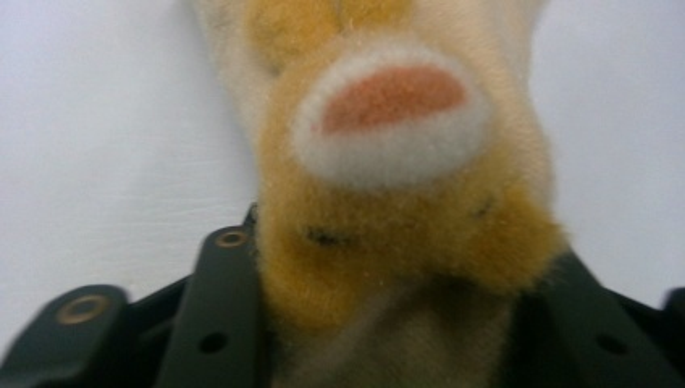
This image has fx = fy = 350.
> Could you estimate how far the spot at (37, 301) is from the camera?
0.103 metres
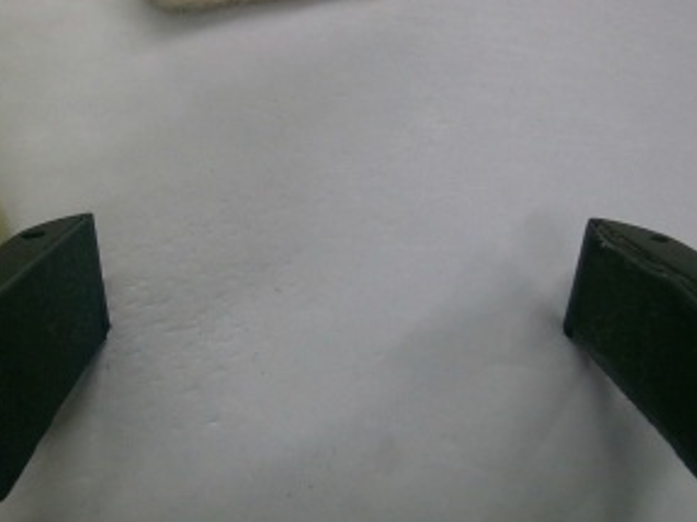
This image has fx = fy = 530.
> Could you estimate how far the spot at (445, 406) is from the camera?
0.097 metres
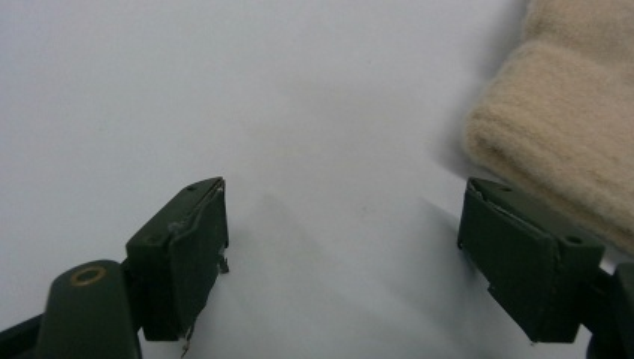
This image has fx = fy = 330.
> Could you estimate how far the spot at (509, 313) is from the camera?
0.073 metres
